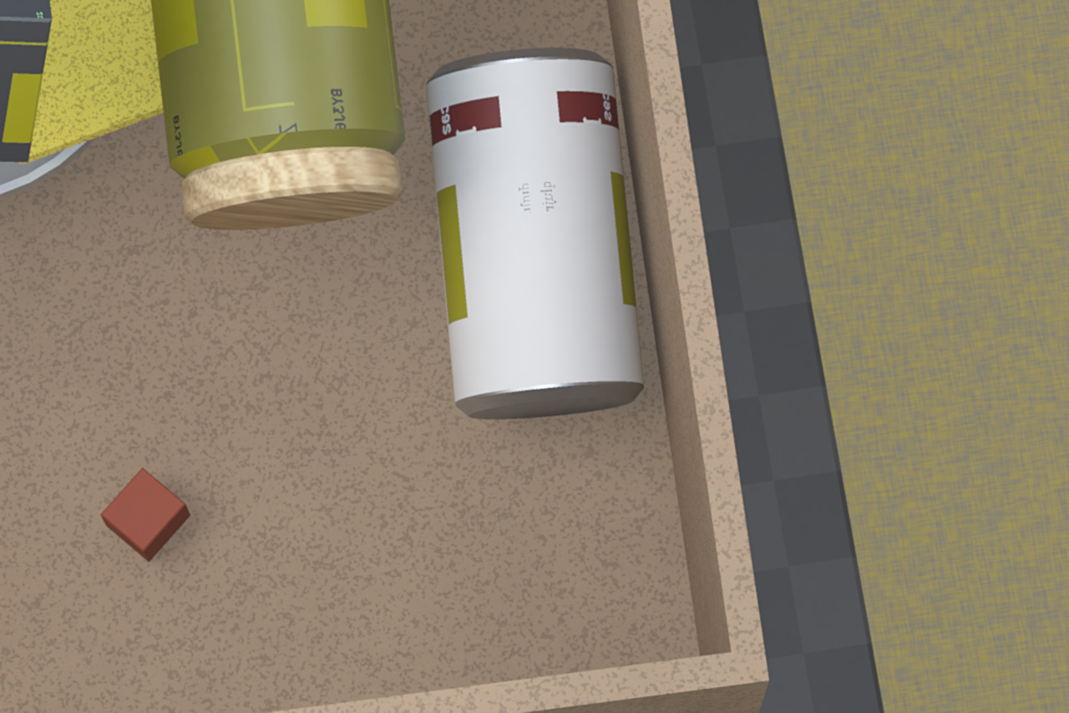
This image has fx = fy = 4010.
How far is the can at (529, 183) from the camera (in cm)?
140.2
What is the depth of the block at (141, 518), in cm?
143.6
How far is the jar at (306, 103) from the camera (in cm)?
134.2
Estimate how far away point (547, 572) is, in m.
1.414
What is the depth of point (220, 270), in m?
1.441
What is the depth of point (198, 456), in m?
1.425
